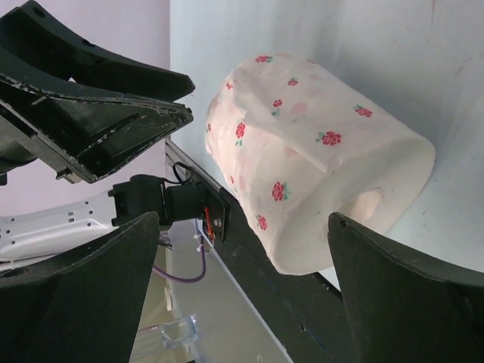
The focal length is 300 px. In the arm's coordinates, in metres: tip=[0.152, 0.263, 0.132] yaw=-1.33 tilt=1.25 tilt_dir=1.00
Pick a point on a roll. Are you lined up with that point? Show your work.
Roll: pixel (305, 150)
Going straight down, the gripper lands at: (267, 213)
Gap right in the picture ~ 0.017 m
Gap up in the picture ~ 0.033 m
Picture right, in the arm's axes = (cos(yaw), sin(yaw)) = (cos(-1.33), sin(-1.33)) = (0.238, -0.971)
Picture up, in the arm's axes = (-sin(yaw), cos(yaw)) = (0.971, 0.238)
Move = gap right * picture right + gap up * picture up = 0.017 * (0.238, -0.971) + 0.033 * (0.971, 0.238) = (0.036, -0.009) m
Goal = tip + move = (0.152, 0.263) + (0.036, -0.009) = (0.188, 0.254) m
Distance to move = sqrt(0.036**2 + (-0.009)**2) = 0.037 m
Lined up (within 0.02 m)? 0.037 >= 0.02, so no
